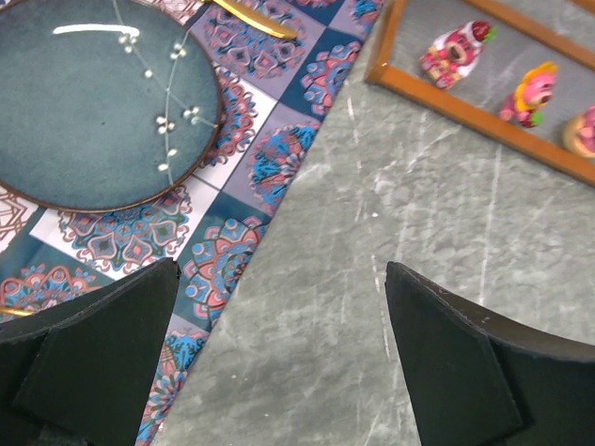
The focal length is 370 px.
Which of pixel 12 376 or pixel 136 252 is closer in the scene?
pixel 12 376

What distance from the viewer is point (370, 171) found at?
1.306 ft

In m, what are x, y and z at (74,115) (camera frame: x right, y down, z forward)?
(-0.198, -0.095, 0.324)

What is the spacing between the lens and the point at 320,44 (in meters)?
0.412

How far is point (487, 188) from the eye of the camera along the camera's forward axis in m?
0.432

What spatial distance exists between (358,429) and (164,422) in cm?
17.3

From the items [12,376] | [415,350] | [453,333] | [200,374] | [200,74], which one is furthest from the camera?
[200,74]

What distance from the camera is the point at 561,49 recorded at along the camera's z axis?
50.0 cm

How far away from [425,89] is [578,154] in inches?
8.33

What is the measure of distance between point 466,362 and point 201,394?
287mm

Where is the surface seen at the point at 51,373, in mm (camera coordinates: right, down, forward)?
(-49, 30, 72)

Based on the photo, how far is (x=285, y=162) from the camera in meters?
0.369

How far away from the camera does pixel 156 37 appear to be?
1.146ft

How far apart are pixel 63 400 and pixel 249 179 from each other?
0.968 ft

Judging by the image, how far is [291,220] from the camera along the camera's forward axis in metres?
0.365

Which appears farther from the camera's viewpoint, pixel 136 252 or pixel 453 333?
pixel 136 252

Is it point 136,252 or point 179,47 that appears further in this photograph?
point 179,47

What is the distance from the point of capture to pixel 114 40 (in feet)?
1.129

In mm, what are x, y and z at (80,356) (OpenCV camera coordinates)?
(-49, 30, 82)

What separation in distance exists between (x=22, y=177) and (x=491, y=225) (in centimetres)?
46.5

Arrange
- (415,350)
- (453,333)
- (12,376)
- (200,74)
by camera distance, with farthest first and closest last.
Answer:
1. (200,74)
2. (415,350)
3. (453,333)
4. (12,376)

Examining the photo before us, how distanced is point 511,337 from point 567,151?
511mm

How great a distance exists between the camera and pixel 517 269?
41.9 cm
